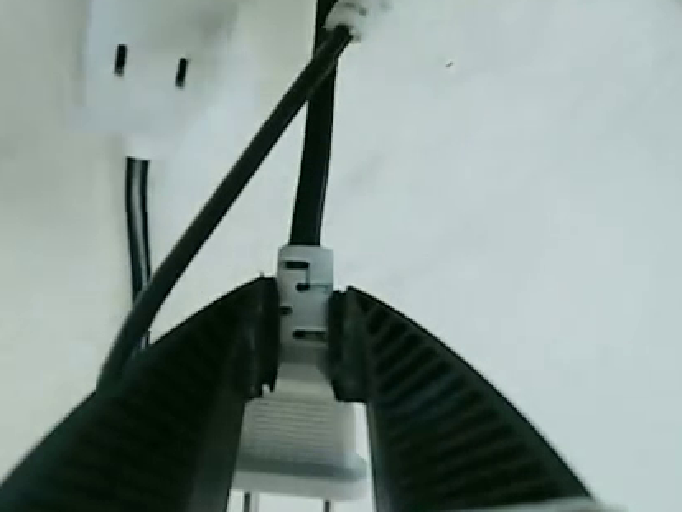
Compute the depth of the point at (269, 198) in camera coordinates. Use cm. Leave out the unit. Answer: 18.9
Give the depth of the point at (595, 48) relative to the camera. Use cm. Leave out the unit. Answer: 18.1
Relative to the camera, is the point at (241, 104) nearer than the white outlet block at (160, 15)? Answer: no
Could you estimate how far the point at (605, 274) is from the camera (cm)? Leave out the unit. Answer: 21.3
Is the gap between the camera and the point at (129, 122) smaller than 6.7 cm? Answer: no
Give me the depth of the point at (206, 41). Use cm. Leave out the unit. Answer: 15.1
